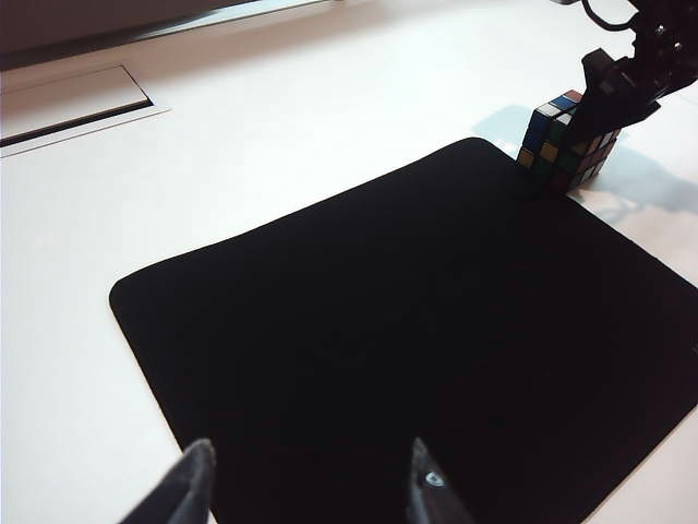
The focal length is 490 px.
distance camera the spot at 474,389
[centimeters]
31.1 cm
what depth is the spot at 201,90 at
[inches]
21.0 in
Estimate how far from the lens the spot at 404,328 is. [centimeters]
33.9 cm
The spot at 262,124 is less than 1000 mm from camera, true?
yes
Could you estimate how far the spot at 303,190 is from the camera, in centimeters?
43.5 cm
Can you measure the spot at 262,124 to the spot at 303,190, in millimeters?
109 mm
